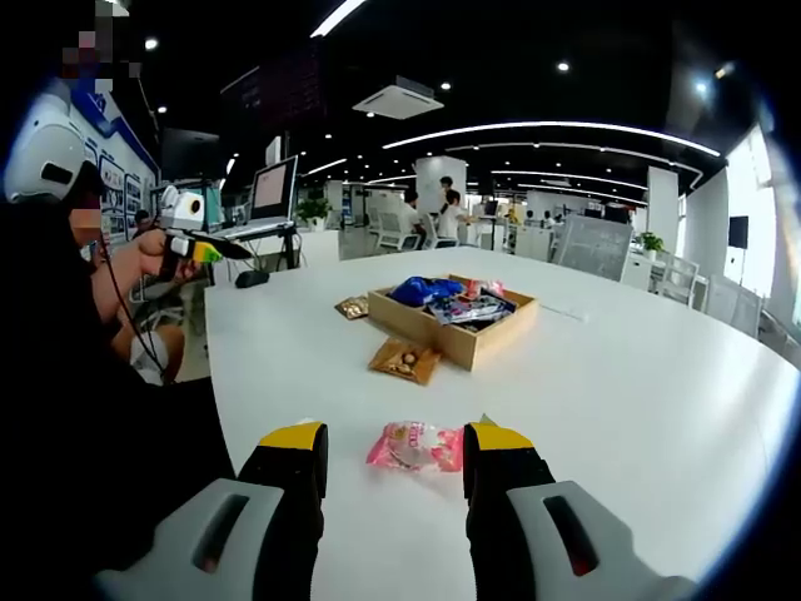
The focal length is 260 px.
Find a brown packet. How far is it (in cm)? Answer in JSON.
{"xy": [402, 359], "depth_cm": 29.6}
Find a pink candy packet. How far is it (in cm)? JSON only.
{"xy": [409, 445], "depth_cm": 16.4}
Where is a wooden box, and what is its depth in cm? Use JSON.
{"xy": [468, 349], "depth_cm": 28.3}
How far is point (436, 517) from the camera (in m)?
0.125
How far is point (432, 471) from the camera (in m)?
0.163
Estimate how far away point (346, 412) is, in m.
0.223
